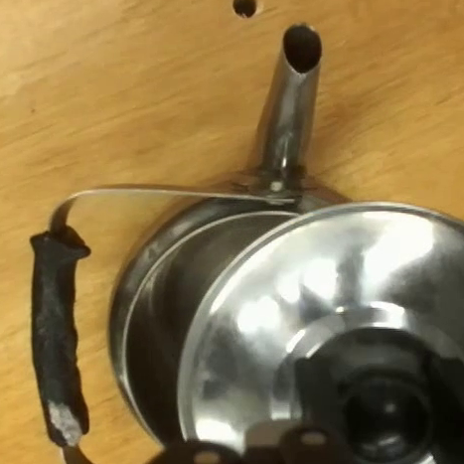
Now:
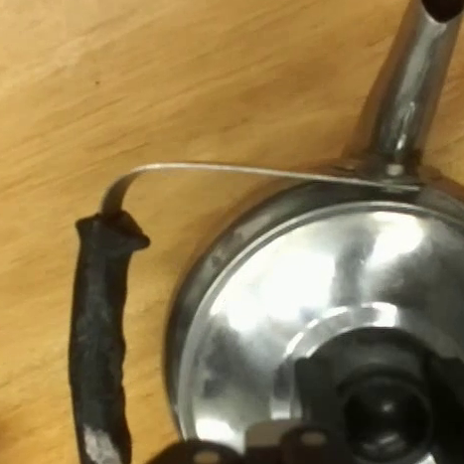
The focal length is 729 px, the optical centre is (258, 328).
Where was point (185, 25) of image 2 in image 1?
[107, 65]
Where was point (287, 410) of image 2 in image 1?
moved
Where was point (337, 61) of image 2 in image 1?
[234, 99]
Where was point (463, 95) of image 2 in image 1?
[337, 130]
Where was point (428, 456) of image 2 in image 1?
moved
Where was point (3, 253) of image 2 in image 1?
out of view
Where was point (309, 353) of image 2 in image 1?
moved
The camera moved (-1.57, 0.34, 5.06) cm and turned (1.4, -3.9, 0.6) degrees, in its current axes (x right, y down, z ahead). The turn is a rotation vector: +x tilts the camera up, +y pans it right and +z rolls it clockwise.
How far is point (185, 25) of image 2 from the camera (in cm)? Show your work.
Same point in image 1: (107, 65)
Lens distortion: small
Without the rotation = (107, 65) rotated by (-1.4, 3.9, -0.6) degrees = (157, 89)
Disparity in y = 89 - 25 = 64 px
Pixels from centre = 89 - 328 = -239 px
Depth = (focal length * move down - pixels from centre * move ahead) / disparity = (729 * 0.34 - (-239) * 5.06) / 64 = (247.86 - (-1209.34)) / 64 = 1457.2 / 64 = 22.8 cm
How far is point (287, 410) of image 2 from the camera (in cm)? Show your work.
Same point in image 1: it moved, so can't triangulate
Depth ≈ 17.4 cm
